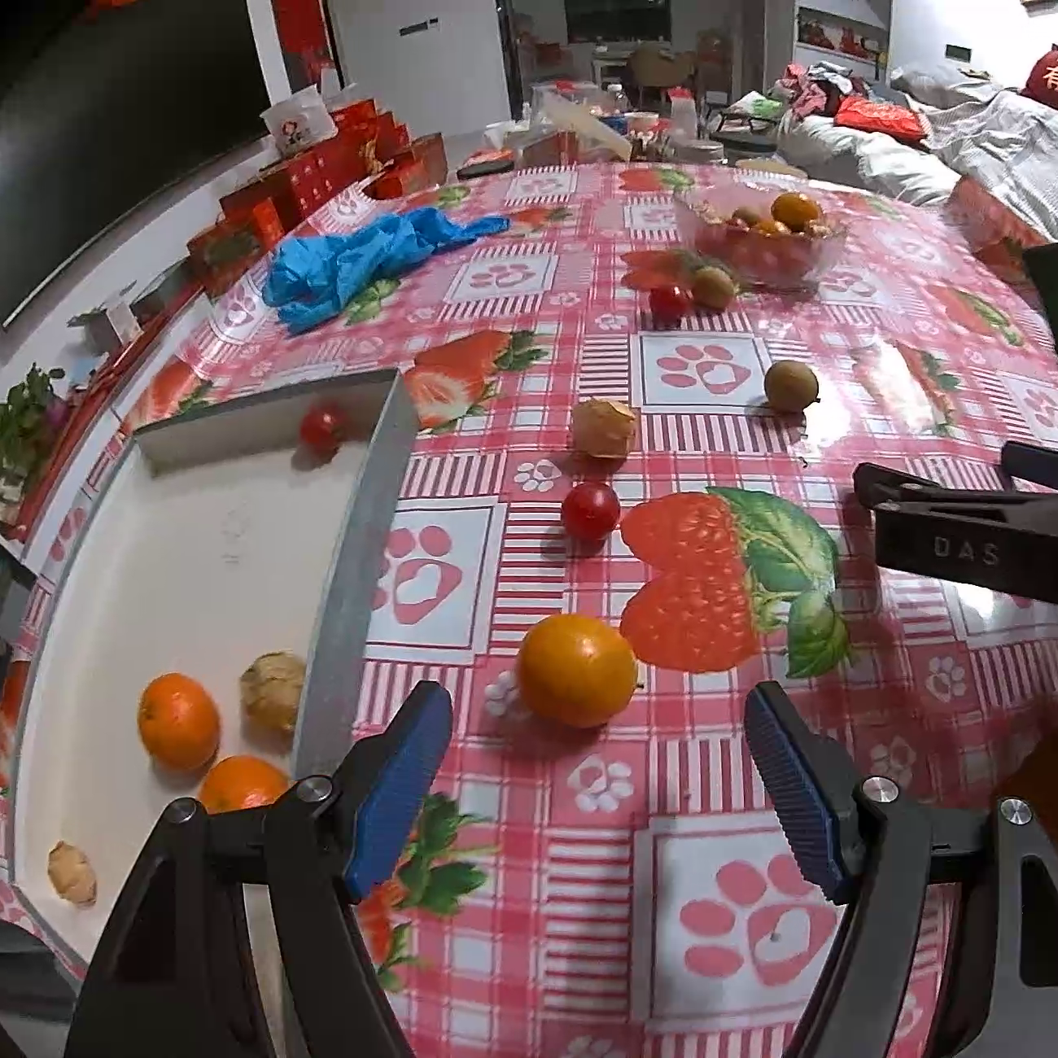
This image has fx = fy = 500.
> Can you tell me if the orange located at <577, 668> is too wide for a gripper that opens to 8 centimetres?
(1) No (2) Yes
(1)
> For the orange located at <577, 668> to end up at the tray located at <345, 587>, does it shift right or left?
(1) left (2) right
(1)
